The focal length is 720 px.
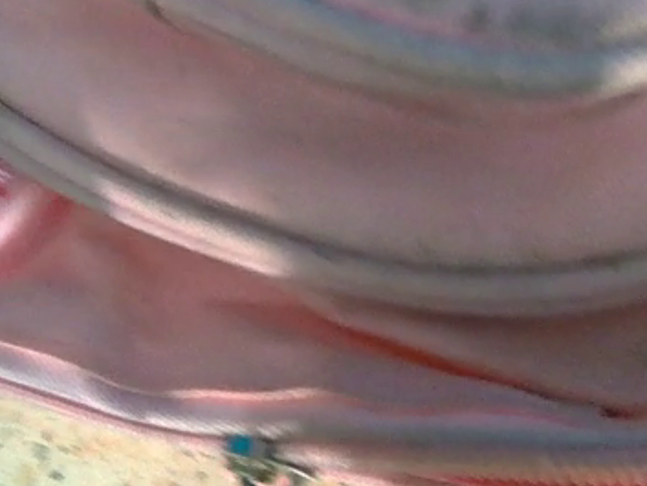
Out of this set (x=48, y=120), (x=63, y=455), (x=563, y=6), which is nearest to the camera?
(x=563, y=6)

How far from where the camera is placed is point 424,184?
0.10 meters

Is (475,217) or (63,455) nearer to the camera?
(475,217)

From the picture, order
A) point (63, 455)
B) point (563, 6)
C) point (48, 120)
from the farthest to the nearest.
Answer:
point (63, 455), point (48, 120), point (563, 6)

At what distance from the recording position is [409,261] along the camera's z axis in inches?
3.93

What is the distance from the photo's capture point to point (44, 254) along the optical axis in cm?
12.3

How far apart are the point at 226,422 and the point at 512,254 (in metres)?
0.05

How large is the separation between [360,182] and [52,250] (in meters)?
0.06

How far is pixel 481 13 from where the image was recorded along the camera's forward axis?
85 mm

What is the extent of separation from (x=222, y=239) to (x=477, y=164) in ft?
0.12

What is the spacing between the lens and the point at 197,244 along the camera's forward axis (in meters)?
0.11

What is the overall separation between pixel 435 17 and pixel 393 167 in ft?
0.07

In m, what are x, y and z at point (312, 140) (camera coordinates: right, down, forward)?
(-0.002, -0.014, 0.098)

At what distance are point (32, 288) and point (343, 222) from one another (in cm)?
5.8

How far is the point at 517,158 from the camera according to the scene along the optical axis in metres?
0.09

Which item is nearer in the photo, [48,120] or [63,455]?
[48,120]

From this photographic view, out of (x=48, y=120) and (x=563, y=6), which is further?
(x=48, y=120)

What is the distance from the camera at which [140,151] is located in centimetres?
10.6

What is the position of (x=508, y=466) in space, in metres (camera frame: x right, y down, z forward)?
(0.025, 0.030, 0.095)

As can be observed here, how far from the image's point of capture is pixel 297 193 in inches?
3.98

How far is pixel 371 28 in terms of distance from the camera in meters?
0.09

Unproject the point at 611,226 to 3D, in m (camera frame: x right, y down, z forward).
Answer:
(0.037, -0.002, 0.094)
